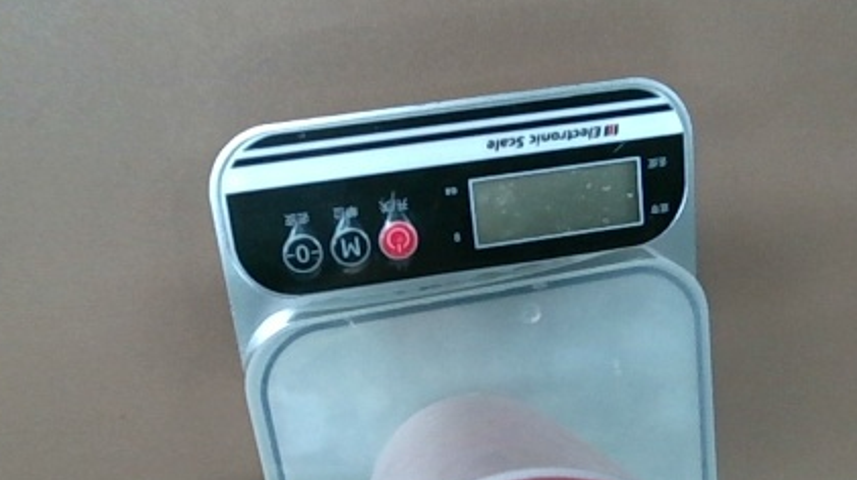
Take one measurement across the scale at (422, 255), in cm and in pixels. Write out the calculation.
Real size ≈ 14.4 cm
Edges: (245, 370), (704, 301)
Size in pixels = sqrt((704 - 245)^2 + (370 - 301)^2) = 464 px
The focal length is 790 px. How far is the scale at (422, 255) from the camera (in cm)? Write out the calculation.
Distance = focal length * real size / size in pixels = 790 * 14.4 / 464 = 24.5 cm
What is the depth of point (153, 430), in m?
0.27
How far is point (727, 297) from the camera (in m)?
0.28
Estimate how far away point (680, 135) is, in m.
0.24
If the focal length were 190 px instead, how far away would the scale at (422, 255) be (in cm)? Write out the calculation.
Distance = focal length * real size / size in pixels = 190 * 14.4 / 464 = 5.9 cm
